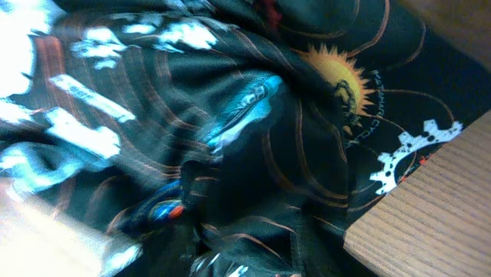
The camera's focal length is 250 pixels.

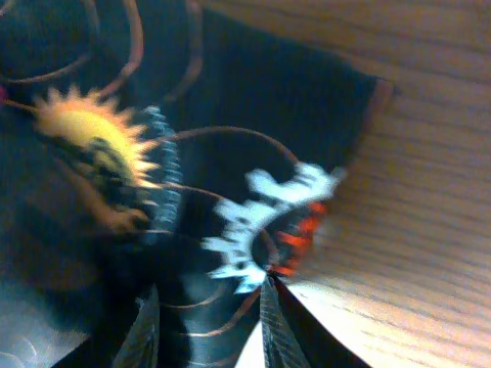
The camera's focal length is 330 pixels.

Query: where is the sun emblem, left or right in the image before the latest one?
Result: Right.
